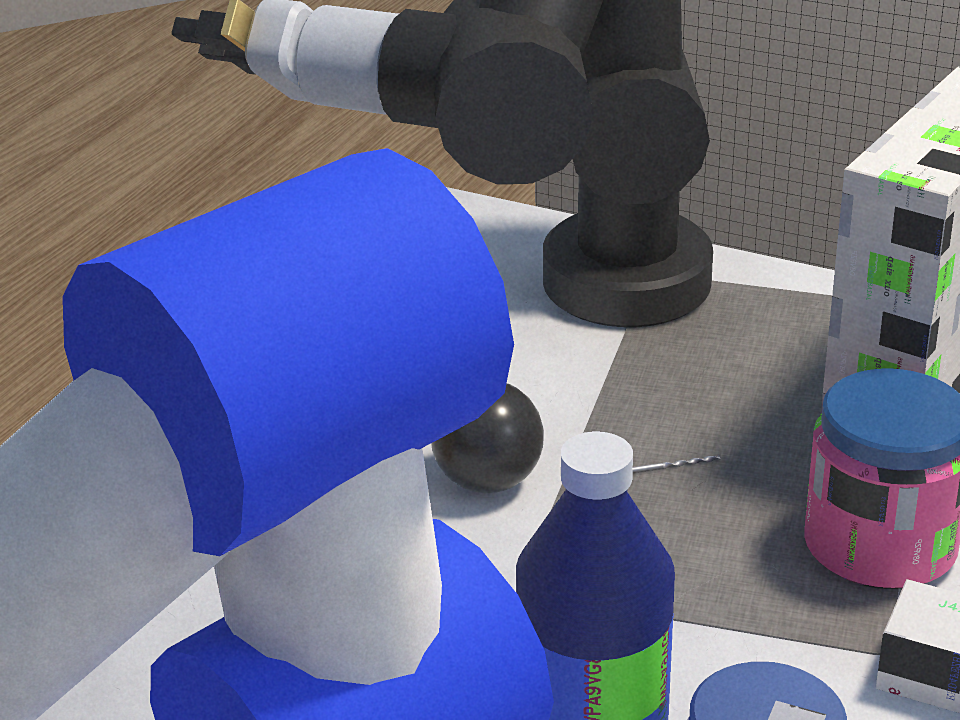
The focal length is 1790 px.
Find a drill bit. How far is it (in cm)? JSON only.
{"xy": [675, 463], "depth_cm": 108.0}
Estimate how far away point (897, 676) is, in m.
0.908
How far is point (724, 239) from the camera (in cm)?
167.2
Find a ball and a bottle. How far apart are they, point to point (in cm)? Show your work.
Ball: at (494, 445), depth ≈ 102.4 cm
Bottle: at (600, 590), depth ≈ 74.9 cm
Offset in the image plane ≈ 6.3 cm
Depth offset = 102.4 - 74.9 = 27.5 cm
Total distance = √(offset in the image plane² + depth offset²) = √(6.3² + 27.5²) = 28.2 cm
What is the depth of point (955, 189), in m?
0.946
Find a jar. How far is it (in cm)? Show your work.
Position in the image: (886, 479)
Edges: (882, 369), (882, 588)
Apparent span = 588 - 369 = 219 px
Actual span ≈ 11.9 cm
Depth = focal length · actual span / apparent span = 1790 · 11.9 / 219 = 97.3 cm
